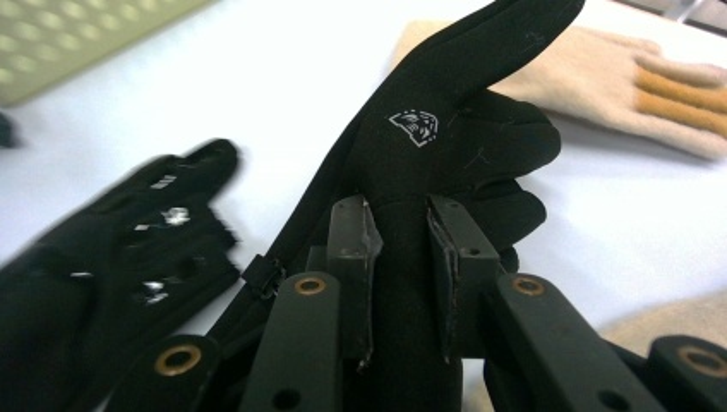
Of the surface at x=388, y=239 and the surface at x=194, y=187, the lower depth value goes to the surface at x=388, y=239.
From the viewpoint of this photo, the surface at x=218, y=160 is 0.20 m away.
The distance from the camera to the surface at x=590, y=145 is 0.21 m.
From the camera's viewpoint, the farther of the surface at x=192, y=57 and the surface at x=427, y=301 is the surface at x=192, y=57.
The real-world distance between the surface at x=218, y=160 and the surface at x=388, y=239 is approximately 0.15 m.
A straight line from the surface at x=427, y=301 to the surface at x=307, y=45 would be 0.24 m long.
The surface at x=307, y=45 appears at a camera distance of 0.27 m.
